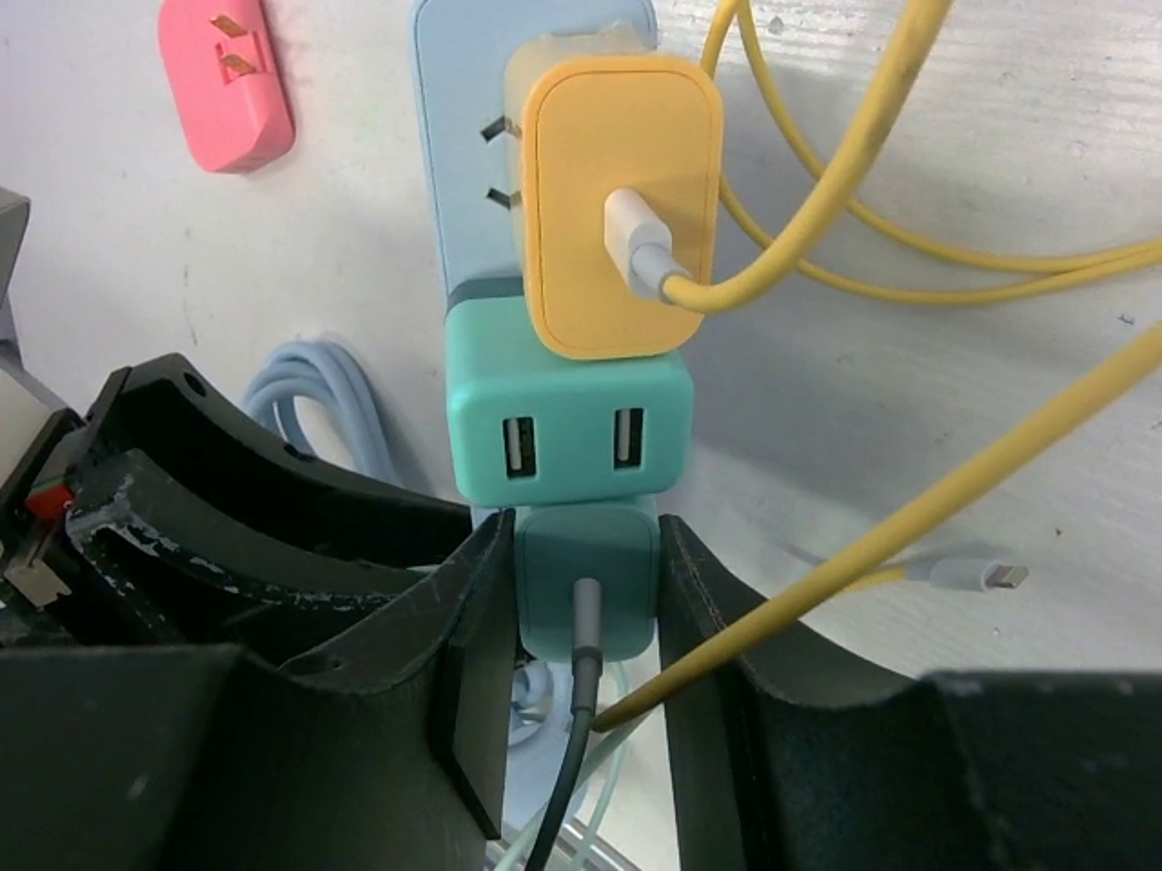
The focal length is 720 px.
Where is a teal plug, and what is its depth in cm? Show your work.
Location: (547, 427)
Edge pixels: (447, 393), (692, 387)
Apparent size = sqrt((692 - 447)**2 + (393 - 387)**2) = 245 px
Real size ~ 4.2 cm
Depth = focal length * real size / apparent size = 720 * 4.2 / 245 = 12.3 cm
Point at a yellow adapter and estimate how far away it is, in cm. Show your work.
Location: (610, 113)
Edge pixels: (520, 199), (718, 185)
Apparent size = sqrt((718 - 520)**2 + (199 - 185)**2) = 198 px
Real size ~ 2.9 cm
Depth = focal length * real size / apparent size = 720 * 2.9 / 198 = 10.5 cm
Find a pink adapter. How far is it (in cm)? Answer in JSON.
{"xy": [215, 40], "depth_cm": 26.2}
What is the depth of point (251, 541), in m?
0.151
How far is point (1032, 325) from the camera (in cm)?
15.3
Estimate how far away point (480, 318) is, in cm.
13.3
